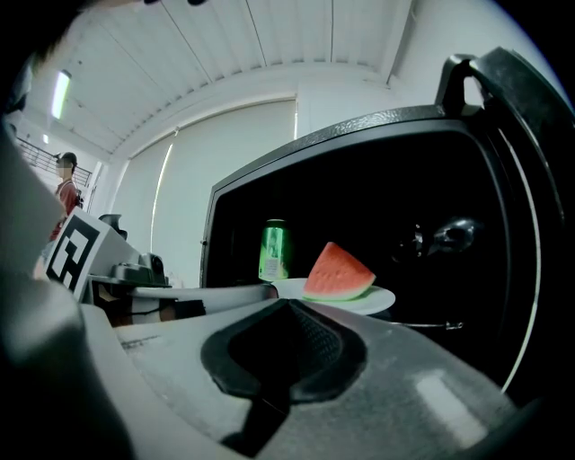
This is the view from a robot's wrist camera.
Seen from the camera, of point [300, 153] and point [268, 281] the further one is point [268, 281].
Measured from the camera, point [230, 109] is 119.7 centimeters away.
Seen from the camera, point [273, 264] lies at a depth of 21.9 centimeters.
